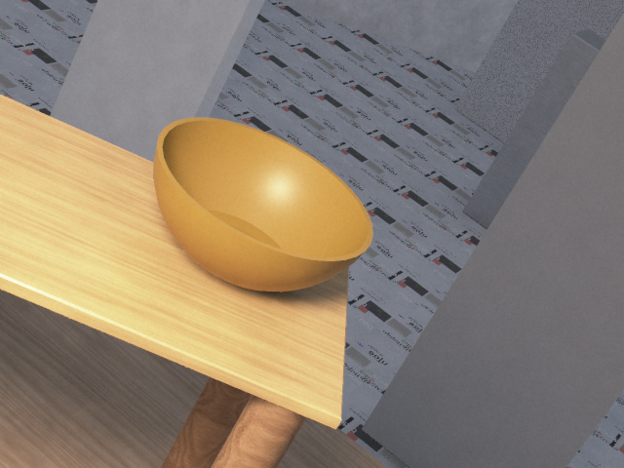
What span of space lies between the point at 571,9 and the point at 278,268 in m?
3.060

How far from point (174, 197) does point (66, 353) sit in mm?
385

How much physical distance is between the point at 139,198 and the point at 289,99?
260.9 centimetres

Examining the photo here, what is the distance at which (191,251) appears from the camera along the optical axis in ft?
2.105

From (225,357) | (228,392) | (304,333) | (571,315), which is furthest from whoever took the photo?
(571,315)

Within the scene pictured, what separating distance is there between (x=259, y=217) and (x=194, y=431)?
153mm

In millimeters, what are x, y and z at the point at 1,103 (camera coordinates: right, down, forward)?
(-168, -71, 709)

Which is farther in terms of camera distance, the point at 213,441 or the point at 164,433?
the point at 164,433

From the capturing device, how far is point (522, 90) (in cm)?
365.5

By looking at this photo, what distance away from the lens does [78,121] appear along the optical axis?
2584 mm

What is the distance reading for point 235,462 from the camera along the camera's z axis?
2.080 ft

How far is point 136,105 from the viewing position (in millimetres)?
2509

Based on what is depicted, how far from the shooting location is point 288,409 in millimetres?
614

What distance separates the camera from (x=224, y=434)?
2.587ft

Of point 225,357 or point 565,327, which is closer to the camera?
point 225,357

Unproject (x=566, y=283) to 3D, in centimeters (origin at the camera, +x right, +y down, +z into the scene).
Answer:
(39.2, 7.6, 201.2)

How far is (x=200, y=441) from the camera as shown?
2.588ft

